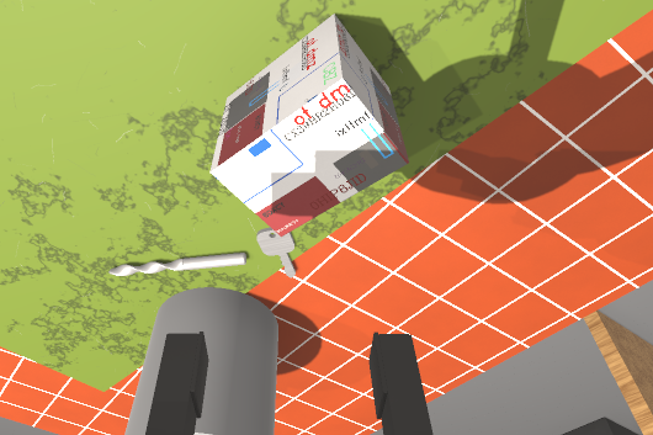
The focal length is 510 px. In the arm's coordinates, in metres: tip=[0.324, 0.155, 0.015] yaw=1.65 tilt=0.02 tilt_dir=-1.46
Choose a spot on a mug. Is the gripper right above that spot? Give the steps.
Mug: pixel (227, 391)
Spot straight below the gripper: (292, 177)
Gap right in the image ≈ -0.036 m
Gap up in the image ≈ -0.144 m
Image right, in the arm's axes = (cos(yaw), sin(yaw)) = (cos(1.65), sin(1.65)) = (-0.079, 0.997)
Image up, in the arm's axes = (-sin(yaw), cos(yaw)) = (-0.997, -0.079)
Move = gap right × image right + gap up × image up = -0.036 × (-0.079, 0.997) + (-0.144) × (-0.997, -0.079) = (0.146, -0.025) m
Goal = tip + move = (0.324, 0.155) + (0.146, -0.025) = (0.470, 0.130) m
Distance to move = √(0.146² + (-0.025)²) = 0.148 m
Lined up (within 0.02 m)? 0.148 ≥ 0.02, so no
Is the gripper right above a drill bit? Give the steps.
Drill bit: pixel (184, 264)
Spot straight below the gripper: (292, 177)
Gap right in the image ≈ -0.069 m
Gap up in the image ≈ -0.111 m
Image right, in the arm's axes = (cos(yaw), sin(yaw)) = (cos(1.65), sin(1.65)) = (-0.079, 0.997)
Image up, in the arm's axes = (-sin(yaw), cos(yaw)) = (-0.997, -0.079)
Move = gap right × image right + gap up × image up = -0.069 × (-0.079, 0.997) + (-0.111) × (-0.997, -0.079) = (0.116, -0.060) m
Goal = tip + move = (0.324, 0.155) + (0.116, -0.060) = (0.440, 0.095) m
Distance to move = √(0.116² + (-0.060)²) = 0.131 m
Lined up (within 0.02 m)? 0.131 ≥ 0.02, so no
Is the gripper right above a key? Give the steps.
Key: pixel (277, 247)
Spot straight below the gripper: (292, 177)
Gap right in the image ≈ -0.010 m
Gap up in the image ≈ -0.098 m
Image right, in the arm's axes = (cos(yaw), sin(yaw)) = (cos(1.65), sin(1.65)) = (-0.079, 0.997)
Image up, in the arm's axes = (-sin(yaw), cos(yaw)) = (-0.997, -0.079)
Move = gap right × image right + gap up × image up = -0.010 × (-0.079, 0.997) + (-0.098) × (-0.997, -0.079) = (0.098, -0.002) m
Goal = tip + move = (0.324, 0.155) + (0.098, -0.002) = (0.422, 0.153) m
Distance to move = √(0.098² + (-0.002)²) = 0.098 m
Lined up (within 0.02 m)? 0.098 ≥ 0.02, so no
